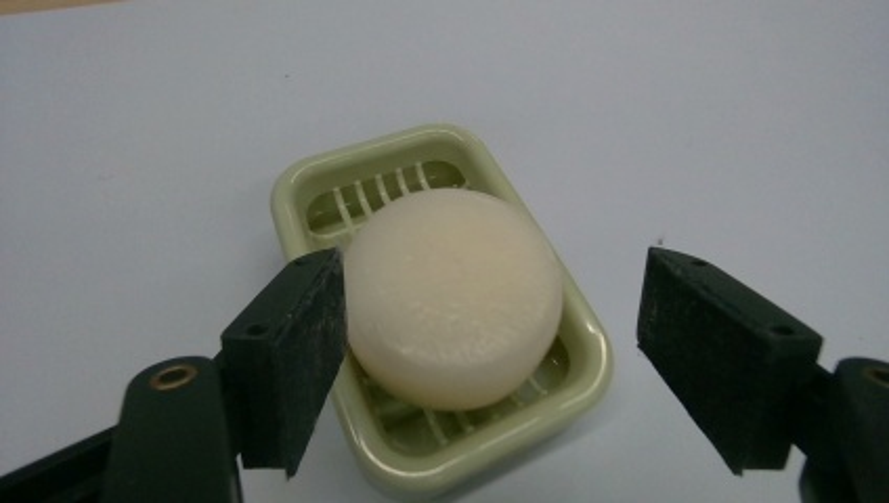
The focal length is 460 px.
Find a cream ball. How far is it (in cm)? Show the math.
Pixel: (451, 265)
Edge pixels: (452, 189), (452, 409)
Size in the image = 409 − 189 = 220 px
True size ≈ 6.6 cm
Depth = focal length × true size / size in the image = 460 × 6.6 / 220 = 13.8 cm
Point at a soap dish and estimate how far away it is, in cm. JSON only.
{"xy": [426, 434], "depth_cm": 14.9}
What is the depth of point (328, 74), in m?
0.243
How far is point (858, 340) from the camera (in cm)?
18.3
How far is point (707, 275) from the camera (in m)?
0.085
